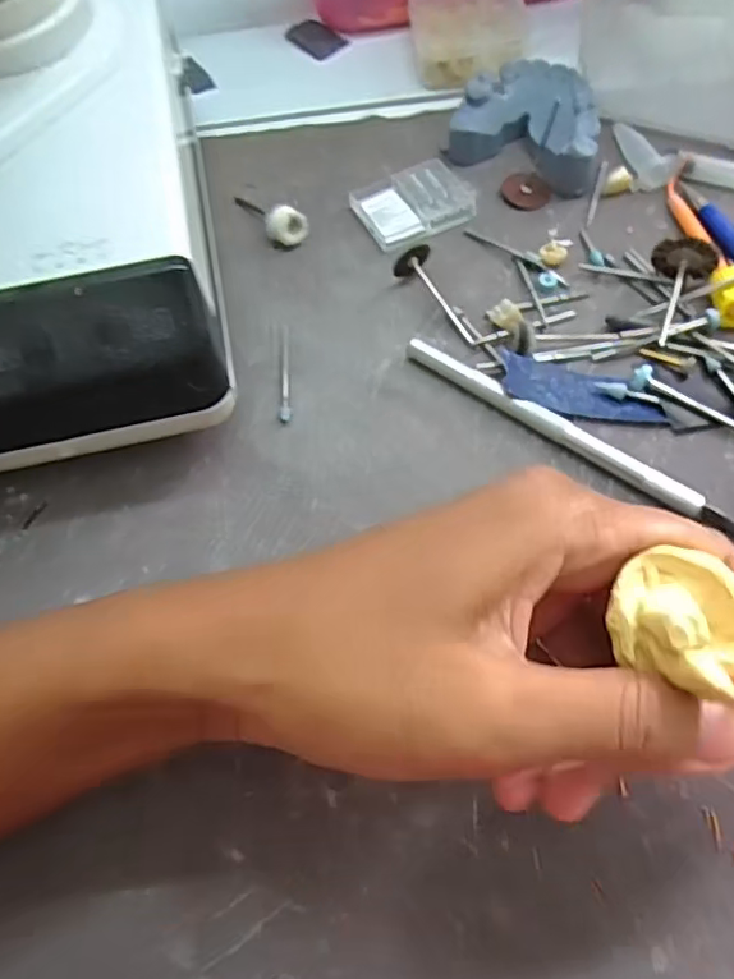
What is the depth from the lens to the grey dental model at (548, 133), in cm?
31.8
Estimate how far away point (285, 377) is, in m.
0.270
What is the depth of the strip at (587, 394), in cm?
26.0
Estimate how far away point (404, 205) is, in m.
0.307
